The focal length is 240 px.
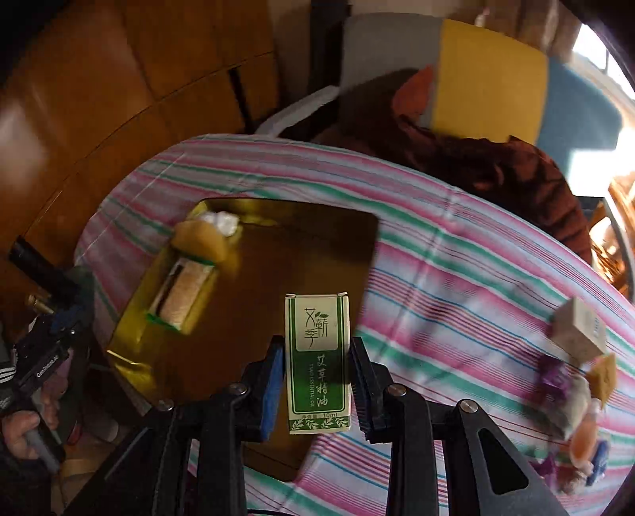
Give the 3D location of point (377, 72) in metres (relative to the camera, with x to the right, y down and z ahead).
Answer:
(0.223, -0.741, 0.625)

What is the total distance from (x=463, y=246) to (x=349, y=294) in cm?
17.5

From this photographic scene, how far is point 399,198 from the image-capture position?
1.120 ft

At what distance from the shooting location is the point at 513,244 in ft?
0.912

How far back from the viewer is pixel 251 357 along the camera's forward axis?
250mm

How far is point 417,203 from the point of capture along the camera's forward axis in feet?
1.089

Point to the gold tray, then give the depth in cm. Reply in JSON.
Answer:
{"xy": [278, 258], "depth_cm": 31.4}

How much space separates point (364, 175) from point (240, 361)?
33.8 cm

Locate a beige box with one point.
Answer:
(580, 330)

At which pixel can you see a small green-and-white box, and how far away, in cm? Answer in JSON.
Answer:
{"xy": [318, 361], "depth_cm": 10.7}

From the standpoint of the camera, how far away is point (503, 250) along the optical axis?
0.275 meters

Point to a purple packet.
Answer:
(554, 377)

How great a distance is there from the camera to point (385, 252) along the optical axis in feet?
0.968

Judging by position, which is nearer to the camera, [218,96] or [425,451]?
[425,451]

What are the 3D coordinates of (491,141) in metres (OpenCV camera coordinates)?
(0.595, -0.464, 0.570)

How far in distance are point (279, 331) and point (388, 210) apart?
0.222 meters

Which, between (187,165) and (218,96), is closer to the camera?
(187,165)

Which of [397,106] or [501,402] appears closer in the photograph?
[501,402]

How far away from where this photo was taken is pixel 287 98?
1130 millimetres

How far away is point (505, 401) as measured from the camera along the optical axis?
0.180 metres

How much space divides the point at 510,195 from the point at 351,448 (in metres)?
0.584

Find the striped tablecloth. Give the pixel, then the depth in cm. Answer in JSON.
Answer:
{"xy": [457, 278], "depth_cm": 26.4}
